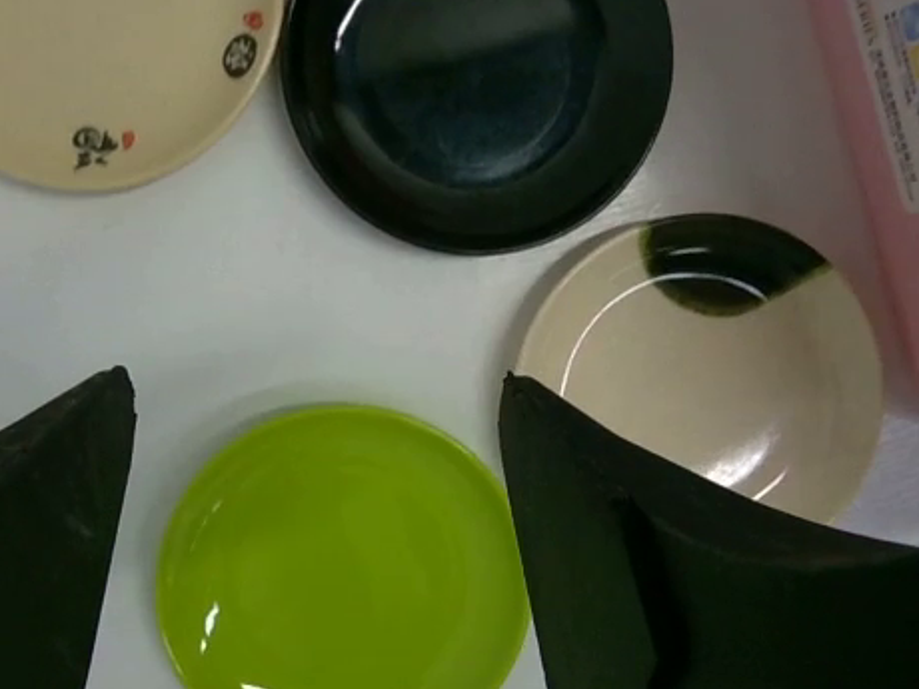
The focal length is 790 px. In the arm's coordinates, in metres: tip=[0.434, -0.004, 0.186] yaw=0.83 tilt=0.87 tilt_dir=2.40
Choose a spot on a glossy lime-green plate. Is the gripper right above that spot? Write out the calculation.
Glossy lime-green plate: pixel (340, 588)
Spot straight below the gripper: (336, 341)
Offset right in the picture ~ 0.000 m
Offset up in the picture ~ -0.103 m
Picture right, in the arm's axes = (cos(yaw), sin(yaw)) = (cos(0.83), sin(0.83)) = (0.675, 0.738)
Picture up, in the arm's axes = (-sin(yaw), cos(yaw)) = (-0.738, 0.675)
Move = offset right * picture right + offset up * picture up = 0.000 * (0.675, 0.738) + (-0.103) * (-0.738, 0.675) = (0.076, -0.070) m
New position = tip + move = (0.434, -0.004) + (0.076, -0.070) = (0.510, -0.074) m
Length of the move = sqrt(0.076**2 + (-0.070)**2) = 0.103 m
Lined up (within 0.02 m)? 0.103 >= 0.02, so no
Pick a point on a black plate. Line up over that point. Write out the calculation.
Black plate: pixel (478, 48)
Spot straight below the gripper: (336, 341)
Offset right in the picture ~ 0.057 m
Offset up in the picture ~ 0.116 m
Picture right, in the arm's axes = (cos(yaw), sin(yaw)) = (cos(0.83), sin(0.83)) = (0.675, 0.738)
Picture up, in the arm's axes = (-sin(yaw), cos(yaw)) = (-0.738, 0.675)
Move = offset right * picture right + offset up * picture up = 0.057 * (0.675, 0.738) + 0.116 * (-0.738, 0.675) = (-0.047, 0.120) m
New position = tip + move = (0.434, -0.004) + (-0.047, 0.120) = (0.387, 0.116) m
Length of the move = sqrt((-0.047)**2 + 0.120**2) = 0.129 m
Lined up already (within 0.02 m)? 0.129 >= 0.02, so no
